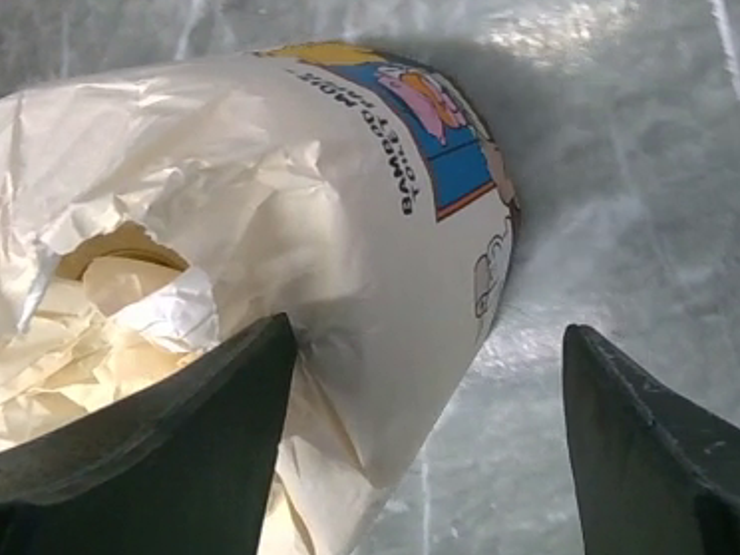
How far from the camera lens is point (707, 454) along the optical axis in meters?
0.082

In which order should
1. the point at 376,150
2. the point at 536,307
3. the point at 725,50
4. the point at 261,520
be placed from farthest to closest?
the point at 536,307 > the point at 725,50 > the point at 376,150 > the point at 261,520

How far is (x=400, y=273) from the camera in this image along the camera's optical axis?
158mm

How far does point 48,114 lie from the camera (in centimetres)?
15.1

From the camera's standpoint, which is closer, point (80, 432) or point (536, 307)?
point (80, 432)

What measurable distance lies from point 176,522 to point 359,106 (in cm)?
9.5

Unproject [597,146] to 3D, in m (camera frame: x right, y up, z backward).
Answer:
(0.068, 0.039, -0.224)

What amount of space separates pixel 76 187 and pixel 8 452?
6.4cm

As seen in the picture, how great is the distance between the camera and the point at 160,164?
139mm

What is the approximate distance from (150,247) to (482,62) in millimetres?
125

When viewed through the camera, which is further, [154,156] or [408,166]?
[408,166]

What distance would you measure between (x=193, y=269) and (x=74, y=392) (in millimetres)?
42

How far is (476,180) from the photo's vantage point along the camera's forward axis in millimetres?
197

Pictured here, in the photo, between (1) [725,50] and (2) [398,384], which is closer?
(2) [398,384]

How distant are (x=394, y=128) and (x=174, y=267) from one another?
5.5cm

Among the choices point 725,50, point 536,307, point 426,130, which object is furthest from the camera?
point 536,307

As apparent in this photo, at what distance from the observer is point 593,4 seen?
0.213m

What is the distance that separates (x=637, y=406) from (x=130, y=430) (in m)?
0.062

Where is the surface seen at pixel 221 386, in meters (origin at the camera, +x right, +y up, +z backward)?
(-0.020, -0.015, -0.111)

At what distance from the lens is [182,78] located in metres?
0.148

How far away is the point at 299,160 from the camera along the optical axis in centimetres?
14.0

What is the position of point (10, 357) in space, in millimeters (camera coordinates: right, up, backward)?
(-70, -15, -161)

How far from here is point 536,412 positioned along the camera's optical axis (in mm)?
258
